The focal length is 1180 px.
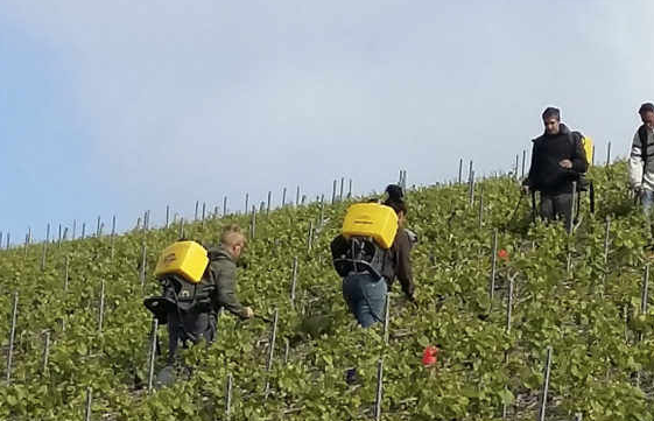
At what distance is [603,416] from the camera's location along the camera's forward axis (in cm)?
744

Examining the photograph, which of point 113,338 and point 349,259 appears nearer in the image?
point 349,259

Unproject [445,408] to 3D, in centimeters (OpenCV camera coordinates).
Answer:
(85, 141, 835)

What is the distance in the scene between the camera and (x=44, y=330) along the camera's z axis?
14.0 metres

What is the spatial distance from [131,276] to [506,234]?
5.41 m

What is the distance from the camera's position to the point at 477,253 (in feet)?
44.3

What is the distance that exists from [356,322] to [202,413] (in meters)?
1.97

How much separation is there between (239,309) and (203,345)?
18.8 inches

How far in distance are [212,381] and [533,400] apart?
2626mm

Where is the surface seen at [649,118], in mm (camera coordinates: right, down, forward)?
(3518, -1003, 12675)

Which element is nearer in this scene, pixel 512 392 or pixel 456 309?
pixel 512 392

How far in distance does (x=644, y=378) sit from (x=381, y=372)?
2078 millimetres

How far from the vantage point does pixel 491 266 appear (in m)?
12.6

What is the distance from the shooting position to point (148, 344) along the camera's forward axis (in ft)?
38.8

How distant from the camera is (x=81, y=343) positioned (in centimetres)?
1197

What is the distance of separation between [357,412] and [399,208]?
2382mm

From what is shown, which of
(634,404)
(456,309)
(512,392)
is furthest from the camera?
(456,309)

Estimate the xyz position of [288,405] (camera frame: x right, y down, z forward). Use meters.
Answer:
(-0.31, 1.58, 9.56)

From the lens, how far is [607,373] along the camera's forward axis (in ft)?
29.1

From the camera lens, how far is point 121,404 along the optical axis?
9557mm

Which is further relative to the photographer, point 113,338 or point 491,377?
point 113,338

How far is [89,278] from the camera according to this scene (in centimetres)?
1661

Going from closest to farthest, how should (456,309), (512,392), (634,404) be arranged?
(634,404)
(512,392)
(456,309)
